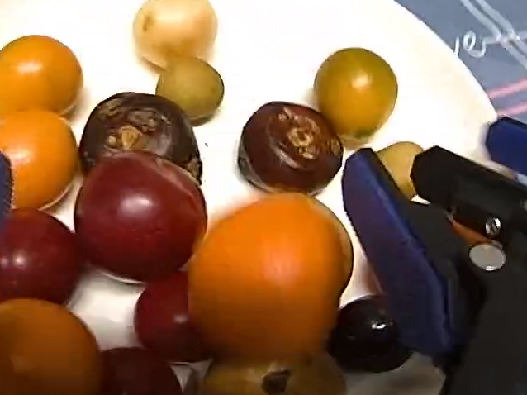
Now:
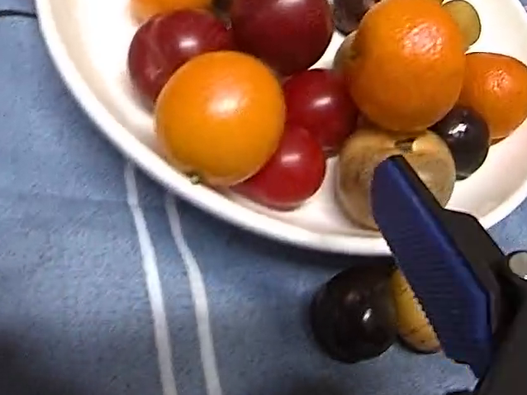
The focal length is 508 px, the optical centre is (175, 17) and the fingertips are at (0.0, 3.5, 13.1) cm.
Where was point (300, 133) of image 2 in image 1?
[149, 363]
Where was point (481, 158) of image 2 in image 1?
[398, 360]
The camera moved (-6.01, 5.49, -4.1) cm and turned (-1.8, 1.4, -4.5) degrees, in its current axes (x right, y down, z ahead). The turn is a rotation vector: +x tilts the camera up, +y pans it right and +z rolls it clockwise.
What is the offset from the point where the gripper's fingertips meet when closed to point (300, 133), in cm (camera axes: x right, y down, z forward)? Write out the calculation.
Match in image 1: (149, 363)
Lens distortion: too large to triangulate
Estimated depth ≈ 15.9 cm
Right of the camera ≈ 4.1 cm
Down from the camera ≈ 3.8 cm
From the fingertips = (right, down, depth) - fingertips = (4.1, 3.8, 15.9) - (0.0, 3.5, 13.1) = (4.1, 0.3, 2.8) cm
Between the fingers? no
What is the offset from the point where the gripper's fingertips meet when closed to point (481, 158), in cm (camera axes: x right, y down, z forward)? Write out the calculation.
Match in image 1: (398, 360)
Lens distortion: too large to triangulate
Estimated depth ≈ 17.4 cm
Right of the camera ≈ 12.5 cm
Down from the camera ≈ 5.8 cm
From the fingertips = (right, down, depth) - fingertips = (12.5, 5.8, 17.4) - (0.0, 3.5, 13.1) = (12.5, 2.3, 4.3) cm
Between the fingers? no
